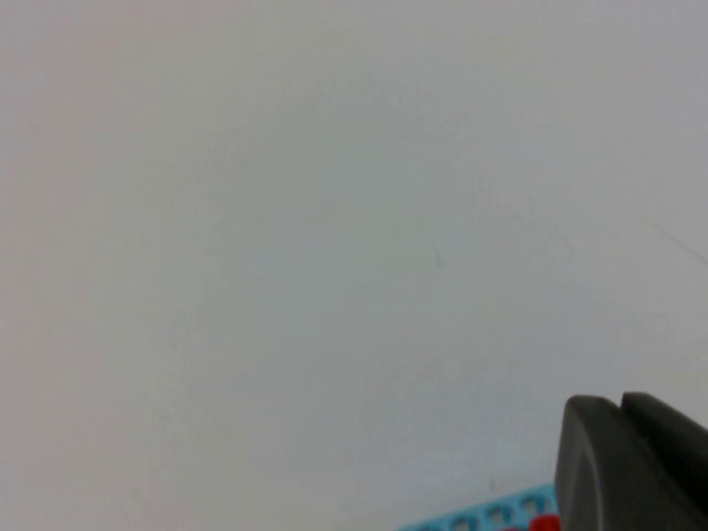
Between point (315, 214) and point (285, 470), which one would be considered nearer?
point (315, 214)

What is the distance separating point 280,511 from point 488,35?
1.357 ft

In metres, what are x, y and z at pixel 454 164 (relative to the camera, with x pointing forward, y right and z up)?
(0.522, 0.076, 0.084)

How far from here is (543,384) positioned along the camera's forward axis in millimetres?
598

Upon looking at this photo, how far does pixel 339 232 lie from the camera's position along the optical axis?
0.51 metres

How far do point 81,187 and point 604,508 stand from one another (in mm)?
448

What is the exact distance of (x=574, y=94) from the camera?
1.752 ft

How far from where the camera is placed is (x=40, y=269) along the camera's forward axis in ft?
1.53

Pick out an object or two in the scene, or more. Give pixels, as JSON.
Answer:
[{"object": "rack", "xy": [488, 518]}]

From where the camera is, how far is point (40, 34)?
43.8 cm

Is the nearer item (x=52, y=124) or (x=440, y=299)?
(x=52, y=124)

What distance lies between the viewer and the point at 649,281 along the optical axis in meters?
0.60

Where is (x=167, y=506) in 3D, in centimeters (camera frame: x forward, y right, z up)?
(53.4, -14.9, -18.5)

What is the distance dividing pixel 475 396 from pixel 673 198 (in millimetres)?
240

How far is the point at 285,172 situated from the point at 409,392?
0.21 meters

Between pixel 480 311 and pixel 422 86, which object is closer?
pixel 422 86

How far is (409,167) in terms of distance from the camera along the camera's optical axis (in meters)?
0.52

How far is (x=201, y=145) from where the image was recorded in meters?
0.48
